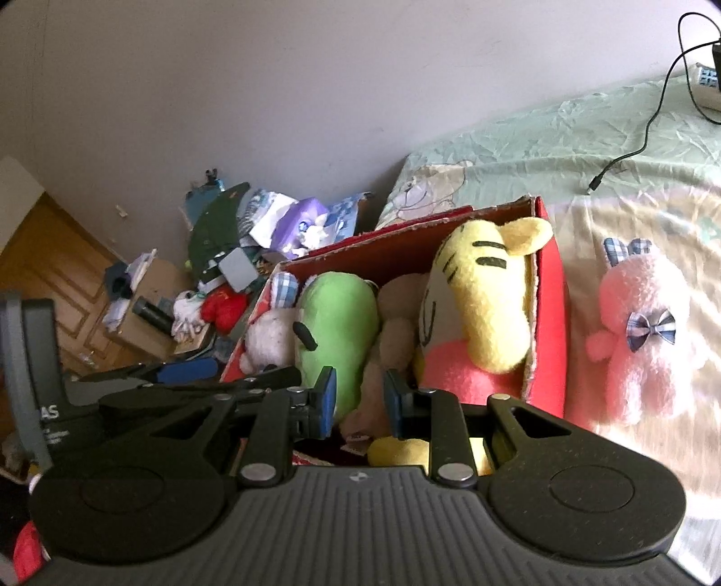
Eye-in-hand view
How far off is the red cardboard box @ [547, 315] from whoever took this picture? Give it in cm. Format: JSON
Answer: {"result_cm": 16.5}
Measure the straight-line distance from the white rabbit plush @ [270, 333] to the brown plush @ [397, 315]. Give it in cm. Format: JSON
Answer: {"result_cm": 12.2}
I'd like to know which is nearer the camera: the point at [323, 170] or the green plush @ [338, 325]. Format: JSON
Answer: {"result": "green plush @ [338, 325]"}
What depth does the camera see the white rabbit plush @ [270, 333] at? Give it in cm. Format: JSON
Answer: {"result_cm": 30.7}
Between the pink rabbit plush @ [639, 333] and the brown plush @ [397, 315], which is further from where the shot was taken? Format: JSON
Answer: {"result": "brown plush"}
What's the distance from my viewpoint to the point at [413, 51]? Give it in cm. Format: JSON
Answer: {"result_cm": 48.2}
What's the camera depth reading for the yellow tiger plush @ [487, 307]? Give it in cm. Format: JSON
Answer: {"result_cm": 14.7}
